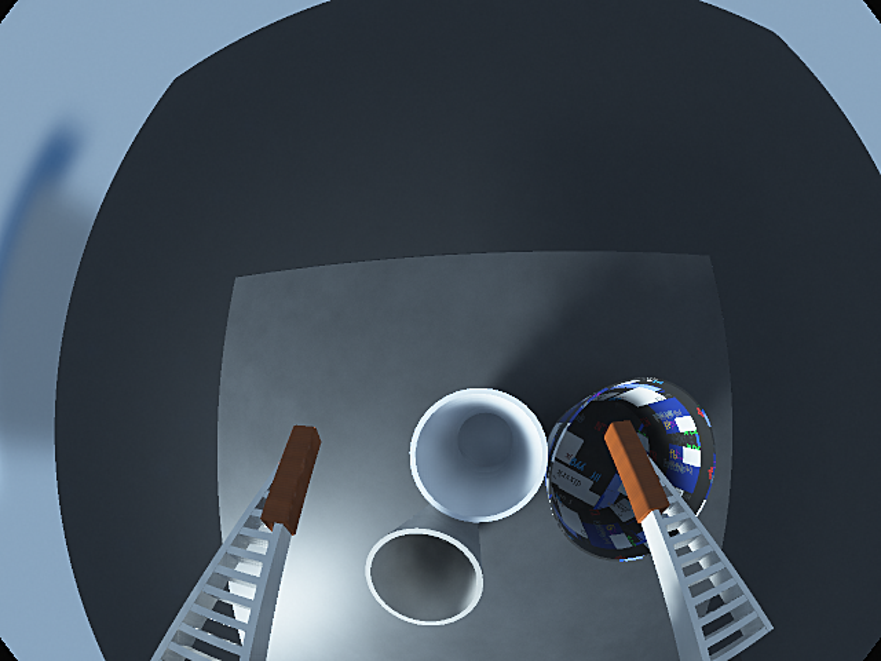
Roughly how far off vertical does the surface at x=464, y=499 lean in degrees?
6
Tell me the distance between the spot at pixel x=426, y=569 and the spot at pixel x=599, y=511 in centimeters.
14.5
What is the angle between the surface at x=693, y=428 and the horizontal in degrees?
85
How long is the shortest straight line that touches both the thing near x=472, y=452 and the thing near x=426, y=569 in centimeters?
0.8
